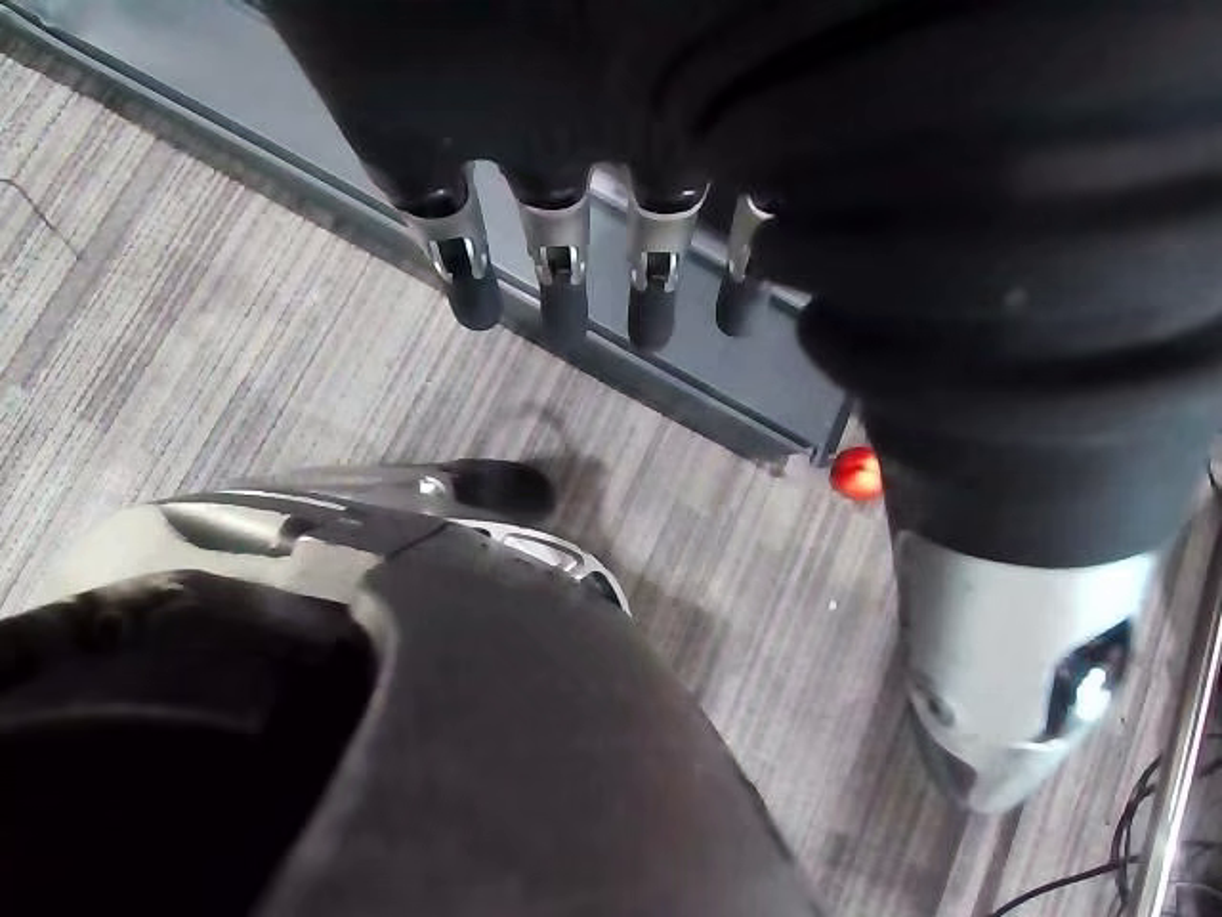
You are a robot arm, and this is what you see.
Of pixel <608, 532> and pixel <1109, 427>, pixel <1109, 427> is higher.
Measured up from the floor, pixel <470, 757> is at 51.0 cm.
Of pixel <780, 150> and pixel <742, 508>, pixel <742, 508> is lower.
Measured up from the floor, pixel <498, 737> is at 50.6 cm.
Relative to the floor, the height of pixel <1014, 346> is 54.5 cm.
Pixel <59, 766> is 50.6 cm above the floor.
